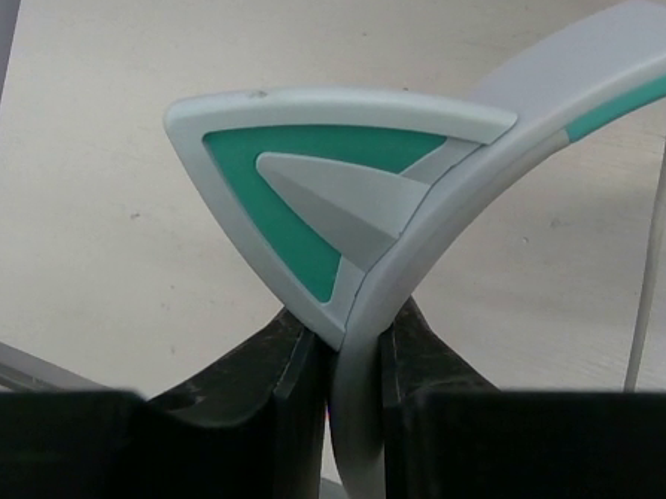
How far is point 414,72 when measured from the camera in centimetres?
37.0

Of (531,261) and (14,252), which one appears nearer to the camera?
(531,261)

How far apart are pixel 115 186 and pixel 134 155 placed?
0.096 ft

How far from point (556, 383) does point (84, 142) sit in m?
0.389

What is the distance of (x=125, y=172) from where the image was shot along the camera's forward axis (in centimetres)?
45.6

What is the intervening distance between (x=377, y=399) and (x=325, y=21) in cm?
33.1

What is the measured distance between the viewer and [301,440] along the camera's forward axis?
0.093m

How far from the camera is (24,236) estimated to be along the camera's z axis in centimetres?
49.6

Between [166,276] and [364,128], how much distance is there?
37.9cm

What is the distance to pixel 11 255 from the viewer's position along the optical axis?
0.501m

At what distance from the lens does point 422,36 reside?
368 millimetres

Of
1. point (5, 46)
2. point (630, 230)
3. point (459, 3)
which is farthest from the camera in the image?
point (5, 46)

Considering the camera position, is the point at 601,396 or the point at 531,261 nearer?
the point at 601,396

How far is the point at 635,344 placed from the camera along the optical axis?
0.325 m

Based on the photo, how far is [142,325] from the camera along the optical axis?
455 mm

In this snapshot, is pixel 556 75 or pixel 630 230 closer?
pixel 556 75

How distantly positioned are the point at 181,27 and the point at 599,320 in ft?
1.160

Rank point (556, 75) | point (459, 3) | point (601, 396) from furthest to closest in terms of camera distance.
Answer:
1. point (459, 3)
2. point (556, 75)
3. point (601, 396)

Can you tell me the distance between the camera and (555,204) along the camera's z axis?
34.1cm

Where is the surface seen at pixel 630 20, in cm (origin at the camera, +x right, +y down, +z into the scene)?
(4.7, -3.6, 8.8)

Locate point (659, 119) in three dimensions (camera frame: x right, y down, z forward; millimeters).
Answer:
(187, -74, 317)

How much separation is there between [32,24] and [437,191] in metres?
0.503

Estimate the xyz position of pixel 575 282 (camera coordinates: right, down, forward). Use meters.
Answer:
(0.144, 0.019, 0.338)
